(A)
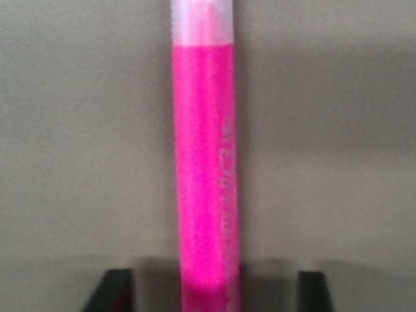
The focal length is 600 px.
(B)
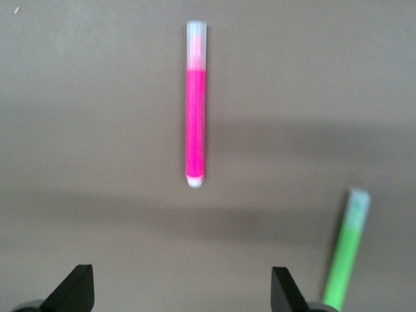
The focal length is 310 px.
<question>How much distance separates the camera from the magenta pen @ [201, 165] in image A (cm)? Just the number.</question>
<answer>14.8</answer>
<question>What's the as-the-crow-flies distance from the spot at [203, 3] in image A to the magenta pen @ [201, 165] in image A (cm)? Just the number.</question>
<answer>3.9</answer>
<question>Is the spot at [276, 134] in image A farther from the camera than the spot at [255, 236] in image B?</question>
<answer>No.</answer>
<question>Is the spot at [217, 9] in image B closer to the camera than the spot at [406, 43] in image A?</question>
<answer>No.</answer>
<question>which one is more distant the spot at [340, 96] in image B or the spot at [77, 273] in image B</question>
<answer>spot at [340, 96] in image B</answer>
